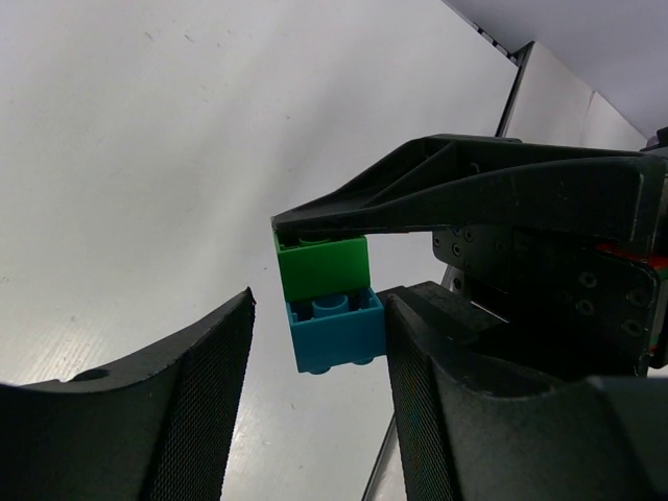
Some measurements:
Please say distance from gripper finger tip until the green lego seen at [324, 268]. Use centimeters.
approximately 1.4 centimeters

